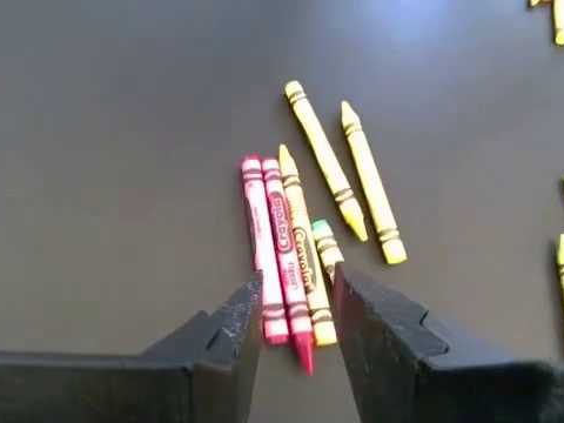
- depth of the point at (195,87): 7.6 inches
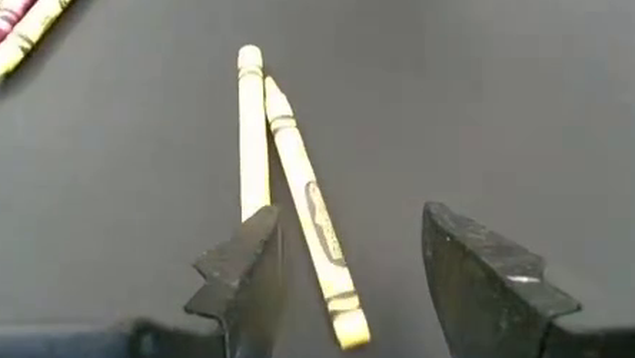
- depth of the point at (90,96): 6.6 inches
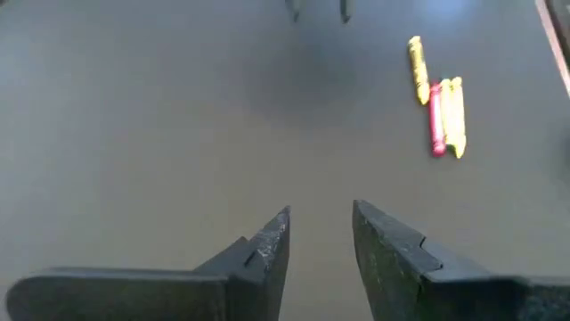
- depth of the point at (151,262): 8.6 inches
